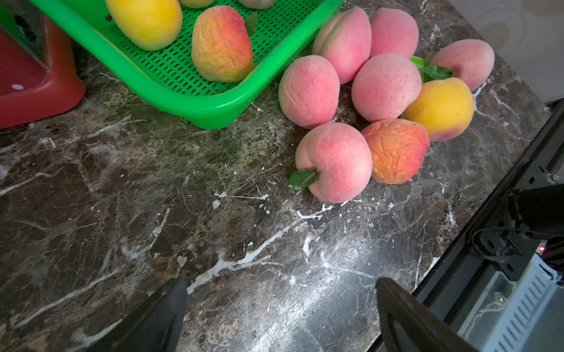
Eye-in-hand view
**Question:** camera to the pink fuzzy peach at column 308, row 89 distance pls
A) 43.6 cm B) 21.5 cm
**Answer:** B

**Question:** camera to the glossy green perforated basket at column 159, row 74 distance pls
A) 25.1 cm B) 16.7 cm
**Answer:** A

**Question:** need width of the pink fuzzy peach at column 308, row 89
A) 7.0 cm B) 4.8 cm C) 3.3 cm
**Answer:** A

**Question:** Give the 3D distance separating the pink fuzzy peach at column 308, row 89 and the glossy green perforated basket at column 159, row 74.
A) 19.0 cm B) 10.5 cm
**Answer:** A

